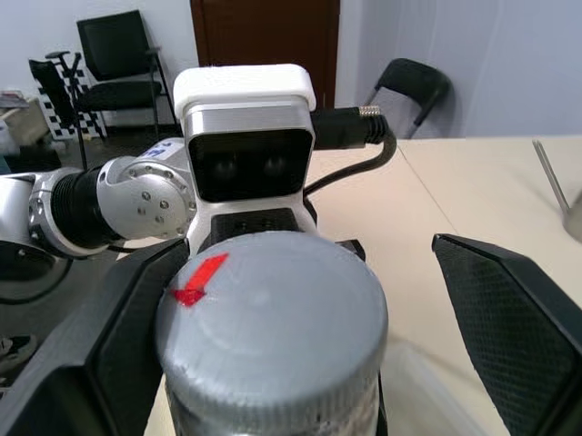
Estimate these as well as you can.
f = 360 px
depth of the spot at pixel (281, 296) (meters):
0.073
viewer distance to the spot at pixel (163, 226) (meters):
0.233
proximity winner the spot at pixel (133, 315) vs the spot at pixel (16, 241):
spot at pixel (133, 315)
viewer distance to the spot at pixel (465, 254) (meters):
0.085
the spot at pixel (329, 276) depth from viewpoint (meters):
0.077
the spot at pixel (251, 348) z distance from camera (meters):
0.065
